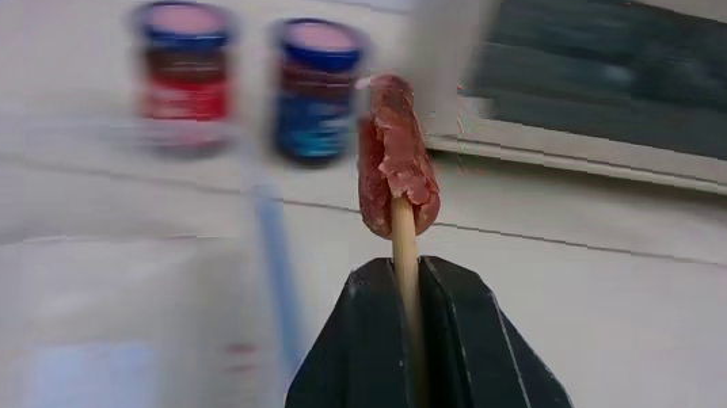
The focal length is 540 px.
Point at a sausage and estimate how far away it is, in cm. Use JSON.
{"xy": [396, 175], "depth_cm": 11.5}
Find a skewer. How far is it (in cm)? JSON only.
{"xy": [407, 271], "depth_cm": 9.3}
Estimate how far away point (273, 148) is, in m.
0.35
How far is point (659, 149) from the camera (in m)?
0.35
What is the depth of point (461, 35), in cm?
31.8
